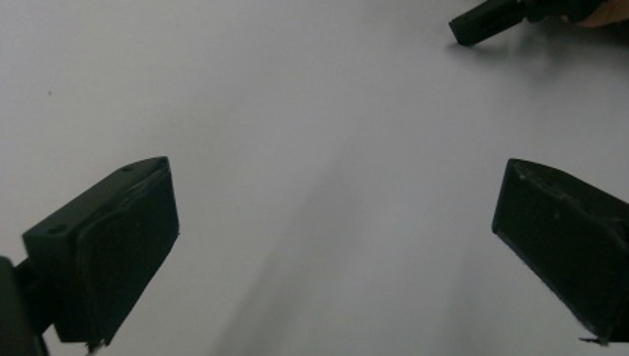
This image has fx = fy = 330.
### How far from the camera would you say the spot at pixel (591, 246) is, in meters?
I'd say 0.07 meters.

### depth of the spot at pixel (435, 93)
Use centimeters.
About 23 centimeters from the camera.

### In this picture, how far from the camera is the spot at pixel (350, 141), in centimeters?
I'd say 20 centimeters.

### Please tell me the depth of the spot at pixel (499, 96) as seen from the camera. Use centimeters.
That's 23 centimeters.

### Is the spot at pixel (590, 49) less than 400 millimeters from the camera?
Yes

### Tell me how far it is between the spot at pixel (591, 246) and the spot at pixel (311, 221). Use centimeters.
Approximately 13 centimeters.

